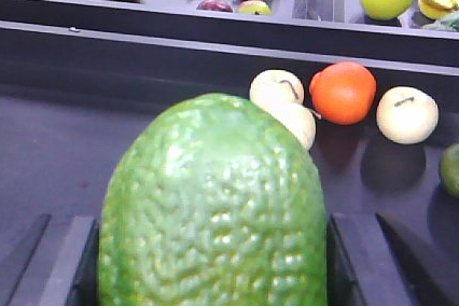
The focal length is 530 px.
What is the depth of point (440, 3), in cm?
110.0
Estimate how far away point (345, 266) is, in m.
0.10
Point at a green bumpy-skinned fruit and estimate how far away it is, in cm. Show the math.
Pixel: (211, 245)
Edges: (100, 239), (324, 239)
Size in the image = 324 − 100 = 224 px
True size ≈ 4.7 cm
Distance = focal length × true size ÷ size in the image = 530 × 4.7 ÷ 224 = 11.1 cm
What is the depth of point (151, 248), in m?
0.10
